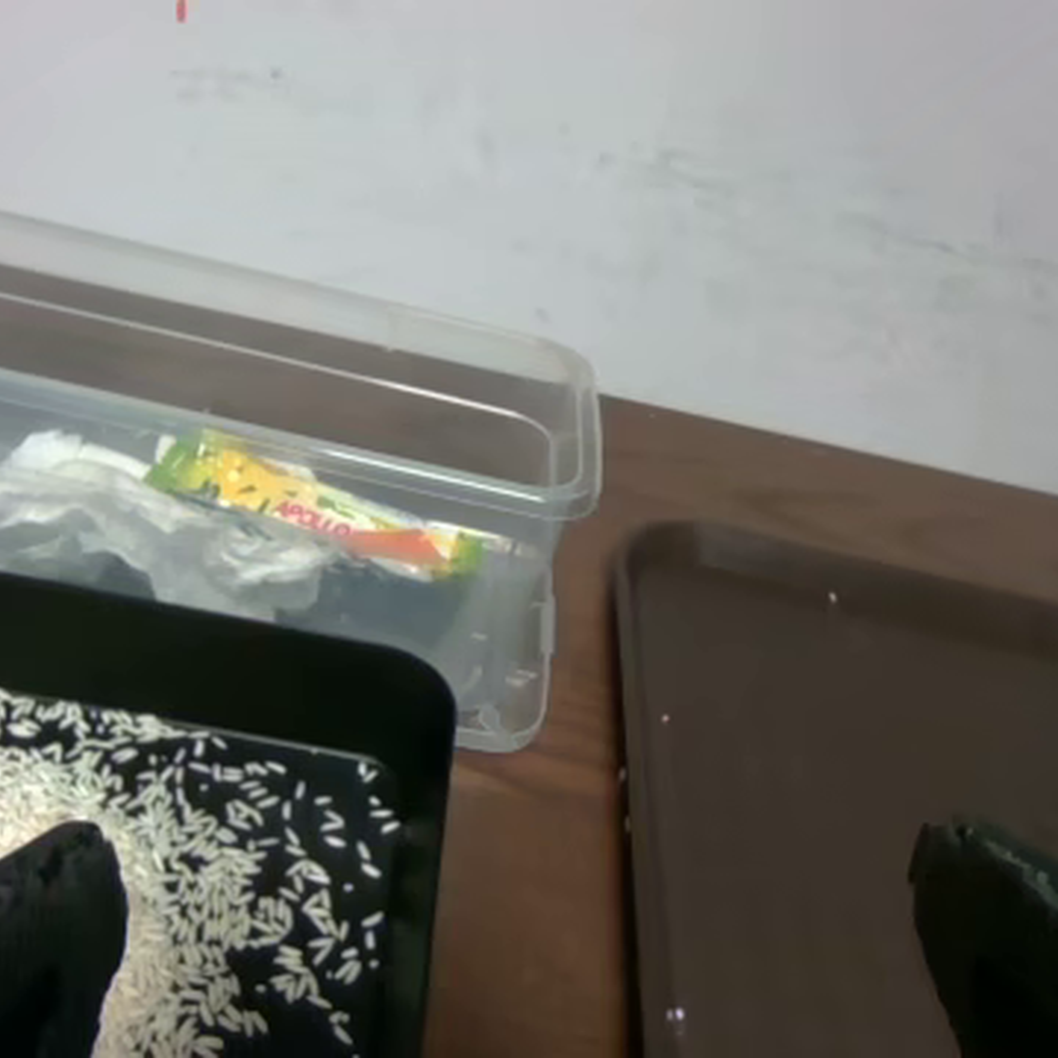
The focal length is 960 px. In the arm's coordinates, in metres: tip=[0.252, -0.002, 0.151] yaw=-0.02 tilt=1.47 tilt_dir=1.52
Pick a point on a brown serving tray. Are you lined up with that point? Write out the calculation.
Brown serving tray: pixel (868, 700)
Going straight down, the gripper lands: below the image
Offset right in the image ~ 0.195 m
Offset up in the image ~ 0.244 m
Image right, in the arm's axes = (cos(yaw), sin(yaw)) = (cos(-0.02), sin(-0.02)) = (1.000, -0.020)
Image up, in the arm's axes = (-sin(yaw), cos(yaw)) = (0.020, 1.000)
Move = offset right * image right + offset up * image up = 0.195 * (1.000, -0.020) + 0.244 * (0.020, 1.000) = (0.200, 0.240) m
Goal = tip + move = (0.252, -0.002) + (0.200, 0.240) = (0.452, 0.238) m
Distance to move = sqrt(0.200**2 + 0.240**2) = 0.312 m
Lined up (within 0.02 m)? 0.312 >= 0.02, so no
